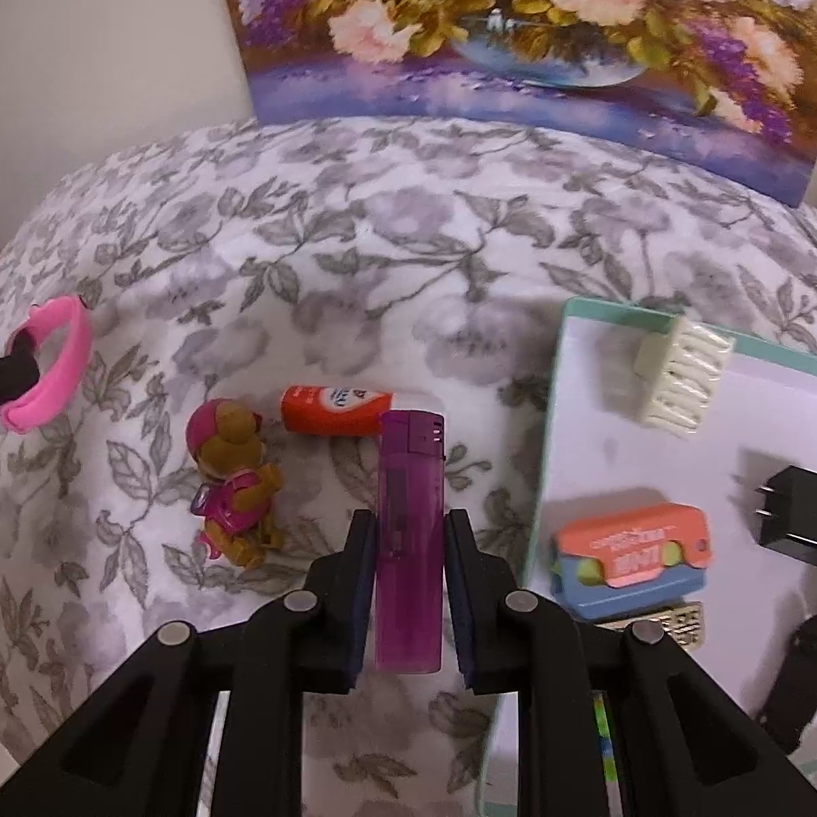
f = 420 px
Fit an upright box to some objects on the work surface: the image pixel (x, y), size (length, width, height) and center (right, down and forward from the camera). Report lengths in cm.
1. toy dog figurine: [225, 443], [7.2, 4.6, 3.5], [-7.6, 3.6, 17.9] cm

